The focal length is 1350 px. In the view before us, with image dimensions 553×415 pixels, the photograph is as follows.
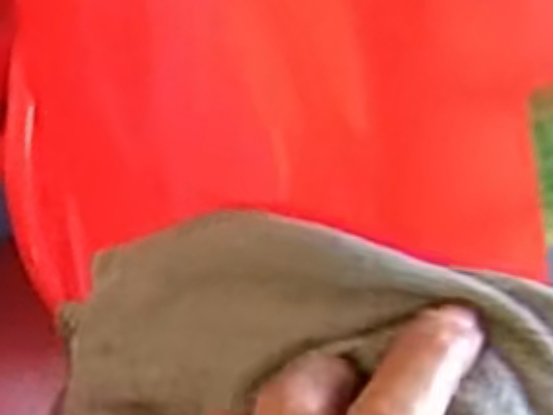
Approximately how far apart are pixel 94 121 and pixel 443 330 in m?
0.156

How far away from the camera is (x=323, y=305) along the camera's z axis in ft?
1.250

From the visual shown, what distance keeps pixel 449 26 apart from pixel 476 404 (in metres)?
0.131

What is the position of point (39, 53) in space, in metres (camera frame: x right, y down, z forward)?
(-0.079, -0.051, 0.455)

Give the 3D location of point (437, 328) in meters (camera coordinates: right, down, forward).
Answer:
(0.042, 0.032, 0.354)

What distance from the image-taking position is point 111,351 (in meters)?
0.415

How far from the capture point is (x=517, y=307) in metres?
0.368

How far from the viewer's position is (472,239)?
447 millimetres

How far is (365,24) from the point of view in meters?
0.424

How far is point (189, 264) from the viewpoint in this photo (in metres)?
0.392

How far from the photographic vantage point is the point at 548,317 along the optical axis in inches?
14.57

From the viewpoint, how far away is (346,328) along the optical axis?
1.256 ft

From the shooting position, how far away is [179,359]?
0.399 m

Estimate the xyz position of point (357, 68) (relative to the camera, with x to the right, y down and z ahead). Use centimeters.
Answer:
(2.5, -4.3, 42.7)
